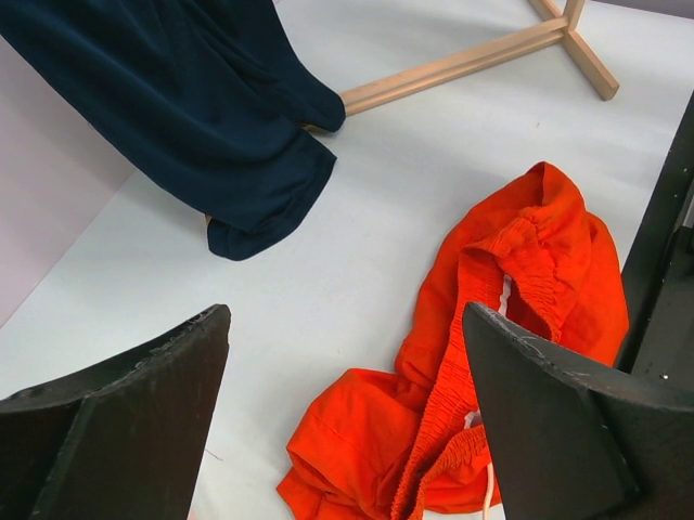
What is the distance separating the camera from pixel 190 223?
0.624m

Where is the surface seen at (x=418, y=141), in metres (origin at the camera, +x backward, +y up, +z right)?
(-0.617, 0.178, 0.098)

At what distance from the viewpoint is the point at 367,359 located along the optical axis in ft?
1.648

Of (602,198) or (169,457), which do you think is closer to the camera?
(169,457)

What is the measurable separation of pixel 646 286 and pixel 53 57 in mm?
611

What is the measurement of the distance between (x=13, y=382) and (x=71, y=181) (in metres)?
0.288

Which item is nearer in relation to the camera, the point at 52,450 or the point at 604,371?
the point at 52,450

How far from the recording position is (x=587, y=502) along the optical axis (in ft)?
0.246

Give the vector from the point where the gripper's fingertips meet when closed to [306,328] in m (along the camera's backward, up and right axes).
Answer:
(-0.380, -0.064, -0.054)

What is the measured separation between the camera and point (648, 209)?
525 mm

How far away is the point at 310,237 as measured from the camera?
58.2cm

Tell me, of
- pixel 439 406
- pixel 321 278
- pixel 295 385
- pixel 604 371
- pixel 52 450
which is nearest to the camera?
pixel 52 450

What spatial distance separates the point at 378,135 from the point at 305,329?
0.309m

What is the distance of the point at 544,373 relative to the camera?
87mm

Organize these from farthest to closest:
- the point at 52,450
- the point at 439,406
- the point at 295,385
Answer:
the point at 295,385
the point at 439,406
the point at 52,450

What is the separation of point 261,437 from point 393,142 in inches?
17.13

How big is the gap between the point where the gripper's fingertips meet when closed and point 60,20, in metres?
0.309

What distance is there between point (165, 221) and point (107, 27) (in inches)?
13.30

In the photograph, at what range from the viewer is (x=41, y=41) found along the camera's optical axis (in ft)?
0.941

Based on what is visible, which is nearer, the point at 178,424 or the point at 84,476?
the point at 84,476

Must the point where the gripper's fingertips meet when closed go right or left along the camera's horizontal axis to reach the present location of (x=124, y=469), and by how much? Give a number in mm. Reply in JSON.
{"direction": "left", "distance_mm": 42}

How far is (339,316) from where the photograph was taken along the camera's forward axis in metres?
0.529

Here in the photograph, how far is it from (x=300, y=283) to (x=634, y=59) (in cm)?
58.6

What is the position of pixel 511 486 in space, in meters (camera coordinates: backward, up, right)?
(-0.106, -0.057, 0.041)

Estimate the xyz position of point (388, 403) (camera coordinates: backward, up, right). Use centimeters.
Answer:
(-41.2, -13.7, 3.7)

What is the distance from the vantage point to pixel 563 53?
64.1cm

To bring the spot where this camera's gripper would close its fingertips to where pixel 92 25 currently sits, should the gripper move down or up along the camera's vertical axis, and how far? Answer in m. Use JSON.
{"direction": "up", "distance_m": 0.198}
